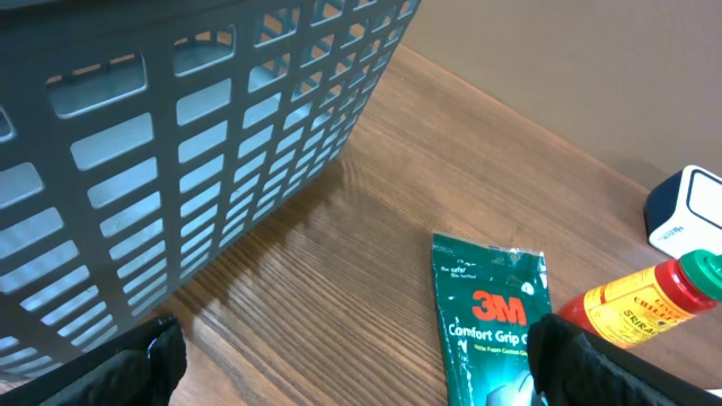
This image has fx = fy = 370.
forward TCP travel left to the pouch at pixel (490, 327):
19.2 cm
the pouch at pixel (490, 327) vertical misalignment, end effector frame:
18.9 cm down
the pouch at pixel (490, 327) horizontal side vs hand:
right
